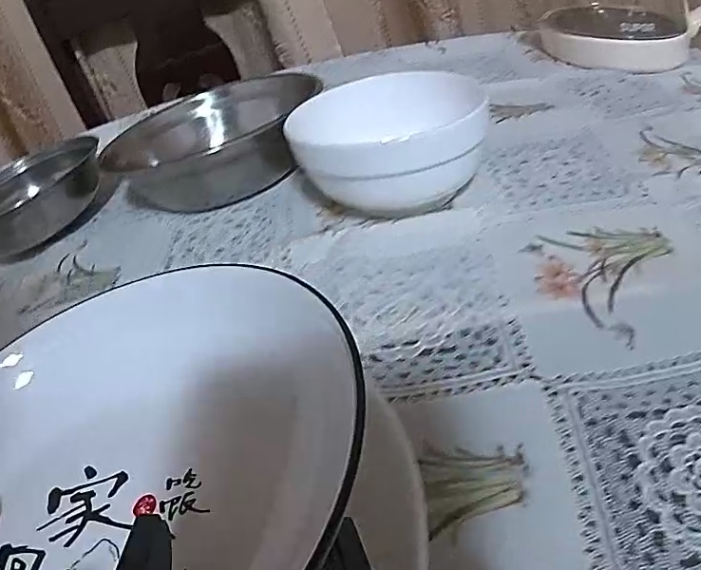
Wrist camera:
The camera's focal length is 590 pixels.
What's the as-the-crow-flies distance from point (11, 14) to point (660, 161)?
A: 179.2 centimetres
B: 91.6 centimetres
B
Depth-wise, point (660, 161) or point (407, 487): which comes first?
A: point (660, 161)
B: point (407, 487)
B
Quick one: depth of point (11, 14)?
A: 47.0 centimetres
B: 18.0 centimetres
C: 75.9 centimetres
D: 29.1 centimetres
C
Can you tell how far point (29, 507) is from the camera?
A: 15.9 centimetres
B: 46.0 centimetres
C: 27.1 centimetres
D: 9.4 centimetres
A
How much distance lies between point (208, 230) and point (407, 487), point to point?
A: 37.9 centimetres
B: 26.3 centimetres
B
In this picture, how far from the camera is point (208, 230)?
A: 35.8 centimetres
B: 131.0 centimetres
C: 250.5 centimetres
D: 68.5 centimetres
A
